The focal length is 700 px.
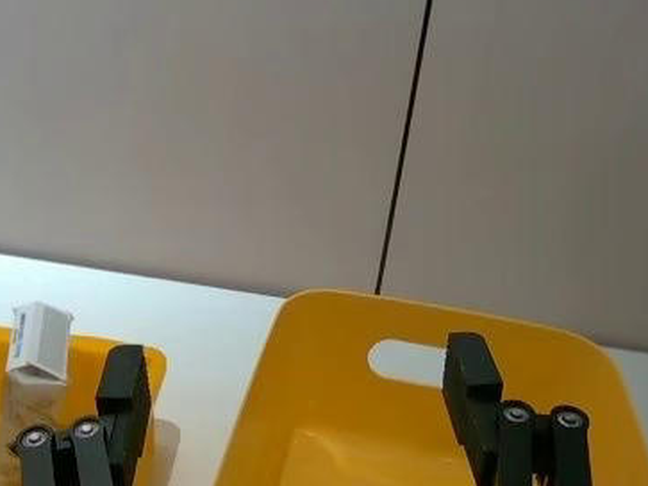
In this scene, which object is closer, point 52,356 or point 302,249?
point 52,356

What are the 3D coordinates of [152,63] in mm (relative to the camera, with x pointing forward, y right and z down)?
(545, -135, -141)

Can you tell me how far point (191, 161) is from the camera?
1.930 feet

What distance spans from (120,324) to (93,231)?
10.5 cm

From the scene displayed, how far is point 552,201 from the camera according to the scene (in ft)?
1.877

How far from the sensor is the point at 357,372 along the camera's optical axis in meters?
0.468

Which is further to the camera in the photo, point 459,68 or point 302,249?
point 302,249

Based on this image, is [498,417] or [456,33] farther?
[456,33]

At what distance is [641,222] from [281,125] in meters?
0.295

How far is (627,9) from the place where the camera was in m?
0.485

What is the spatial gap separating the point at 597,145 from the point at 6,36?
1.518ft

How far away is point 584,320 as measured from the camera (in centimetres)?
62.9

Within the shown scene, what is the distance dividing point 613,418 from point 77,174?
1.486ft

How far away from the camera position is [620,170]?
0.550m

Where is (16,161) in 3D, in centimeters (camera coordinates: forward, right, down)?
(59.4, -26.8, -7.1)

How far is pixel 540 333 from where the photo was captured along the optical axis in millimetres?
437

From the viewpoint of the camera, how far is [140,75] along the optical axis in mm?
550

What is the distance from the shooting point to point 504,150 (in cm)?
55.8

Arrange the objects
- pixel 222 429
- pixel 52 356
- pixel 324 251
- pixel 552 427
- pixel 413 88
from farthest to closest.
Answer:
pixel 324 251
pixel 413 88
pixel 222 429
pixel 52 356
pixel 552 427

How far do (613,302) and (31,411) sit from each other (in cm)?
47.5

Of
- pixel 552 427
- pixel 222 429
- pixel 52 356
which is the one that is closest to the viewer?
pixel 552 427

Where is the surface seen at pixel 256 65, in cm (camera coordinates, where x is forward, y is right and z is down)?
(54.2, -5.3, -13.7)

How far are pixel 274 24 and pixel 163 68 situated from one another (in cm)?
9.5
